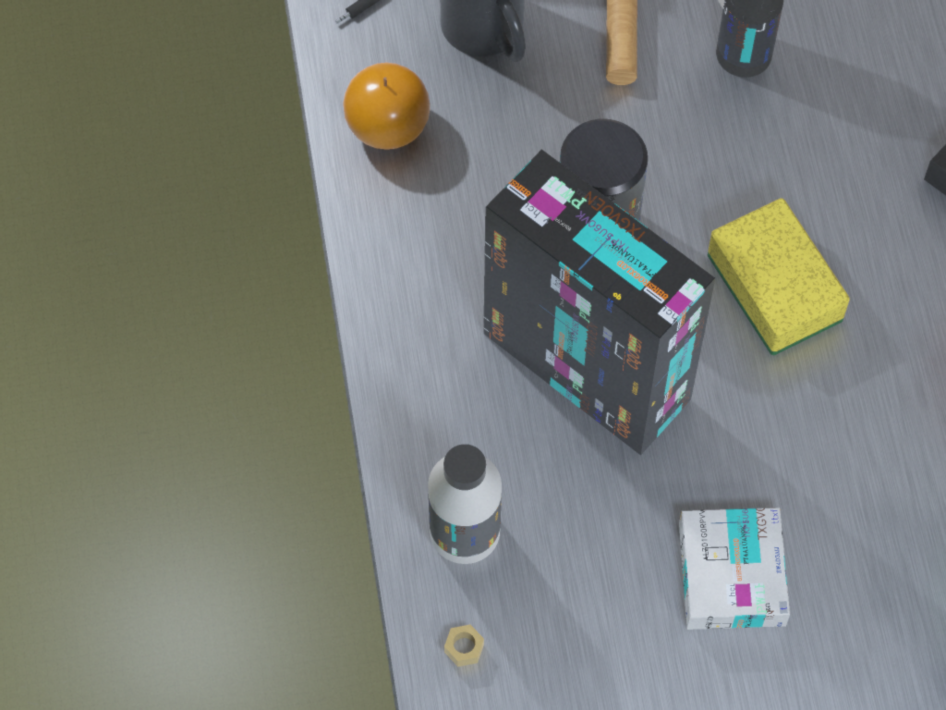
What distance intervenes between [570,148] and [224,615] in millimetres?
1101

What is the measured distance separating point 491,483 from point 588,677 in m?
0.168

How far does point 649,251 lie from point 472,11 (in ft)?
1.131

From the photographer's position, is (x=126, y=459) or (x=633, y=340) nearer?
(x=633, y=340)

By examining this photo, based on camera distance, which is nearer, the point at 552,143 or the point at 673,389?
the point at 673,389

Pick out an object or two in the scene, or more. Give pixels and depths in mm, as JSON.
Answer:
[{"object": "plug", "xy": [357, 9], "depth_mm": 2065}, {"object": "box", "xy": [733, 569], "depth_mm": 1840}]

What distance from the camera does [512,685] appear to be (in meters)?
1.830

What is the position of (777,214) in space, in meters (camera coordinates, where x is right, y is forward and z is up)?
(0.237, 1.951, 0.110)

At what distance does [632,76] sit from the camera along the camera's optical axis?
203.1cm

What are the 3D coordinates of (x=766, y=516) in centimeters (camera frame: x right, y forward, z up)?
(21.7, 185.7, -11.9)

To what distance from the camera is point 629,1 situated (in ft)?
6.730

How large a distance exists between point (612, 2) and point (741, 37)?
12.0 cm

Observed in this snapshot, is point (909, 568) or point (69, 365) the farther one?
point (69, 365)

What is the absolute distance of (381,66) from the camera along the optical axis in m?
1.985

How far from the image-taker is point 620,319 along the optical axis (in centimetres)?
174.2

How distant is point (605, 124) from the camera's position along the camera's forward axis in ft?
6.198

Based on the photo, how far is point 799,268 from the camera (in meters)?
1.931

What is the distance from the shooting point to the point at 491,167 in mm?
2013
